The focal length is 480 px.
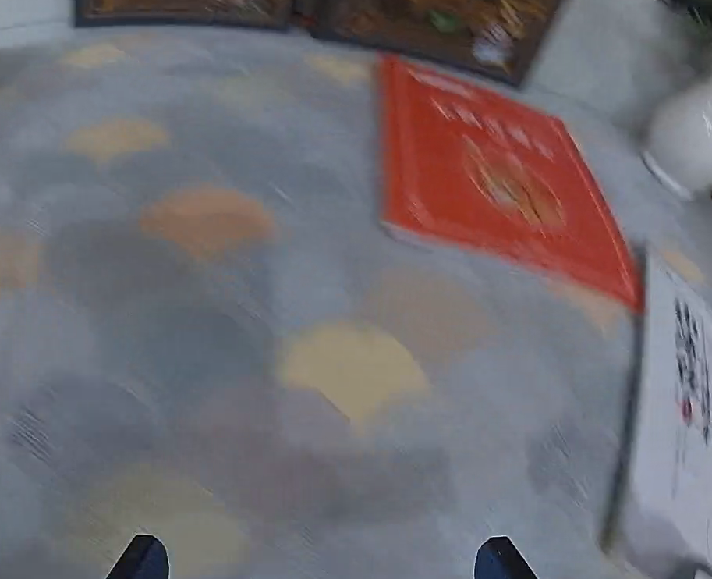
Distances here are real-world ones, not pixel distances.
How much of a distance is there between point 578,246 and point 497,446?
0.141m

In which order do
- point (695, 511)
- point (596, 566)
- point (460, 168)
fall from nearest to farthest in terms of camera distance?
point (596, 566), point (695, 511), point (460, 168)

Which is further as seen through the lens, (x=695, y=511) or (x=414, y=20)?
(x=414, y=20)

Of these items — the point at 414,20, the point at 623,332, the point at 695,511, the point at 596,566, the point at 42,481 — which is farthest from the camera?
the point at 414,20

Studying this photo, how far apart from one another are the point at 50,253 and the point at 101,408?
0.078 m

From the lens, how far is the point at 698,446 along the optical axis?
0.627ft

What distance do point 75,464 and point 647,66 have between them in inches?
23.28

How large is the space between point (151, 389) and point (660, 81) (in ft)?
1.878

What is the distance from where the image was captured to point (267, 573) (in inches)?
4.68

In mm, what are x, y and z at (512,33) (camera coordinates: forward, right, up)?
(378, 141, 241)

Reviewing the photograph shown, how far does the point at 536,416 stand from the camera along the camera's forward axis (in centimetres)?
17.6

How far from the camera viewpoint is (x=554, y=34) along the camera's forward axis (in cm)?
41.0

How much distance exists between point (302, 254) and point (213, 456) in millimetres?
92

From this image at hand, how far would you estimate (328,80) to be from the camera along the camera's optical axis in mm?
313

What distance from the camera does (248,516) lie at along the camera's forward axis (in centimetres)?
12.8

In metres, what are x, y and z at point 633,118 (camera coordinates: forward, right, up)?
(0.472, 0.319, 0.221)

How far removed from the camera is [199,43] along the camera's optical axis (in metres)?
0.328

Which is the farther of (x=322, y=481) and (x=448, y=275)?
(x=448, y=275)

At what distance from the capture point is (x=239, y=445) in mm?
142

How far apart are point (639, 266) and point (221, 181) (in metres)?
0.246

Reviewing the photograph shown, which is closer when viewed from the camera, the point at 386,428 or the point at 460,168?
the point at 386,428

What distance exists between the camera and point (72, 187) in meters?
0.197

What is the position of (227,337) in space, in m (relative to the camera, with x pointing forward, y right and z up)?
(0.165, -0.045, -0.016)
